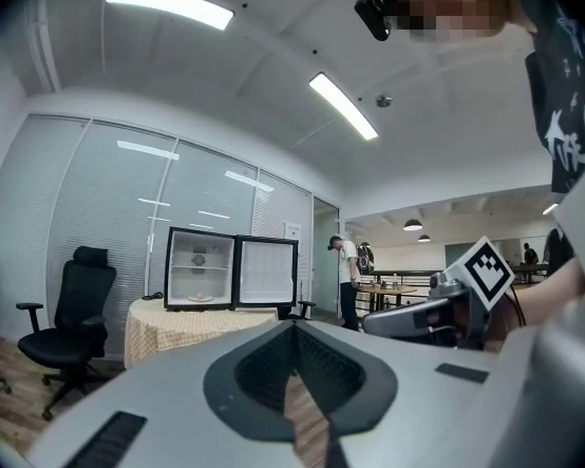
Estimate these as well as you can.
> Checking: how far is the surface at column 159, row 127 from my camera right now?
Roughly 1319 mm.
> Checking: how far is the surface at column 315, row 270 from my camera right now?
Roughly 2851 mm.
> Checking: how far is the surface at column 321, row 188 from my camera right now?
Roughly 3079 mm.
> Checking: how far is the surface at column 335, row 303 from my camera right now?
Roughly 3079 mm.
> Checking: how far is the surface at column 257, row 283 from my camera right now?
Roughly 965 mm.
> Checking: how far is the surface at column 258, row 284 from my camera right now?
Roughly 967 mm.
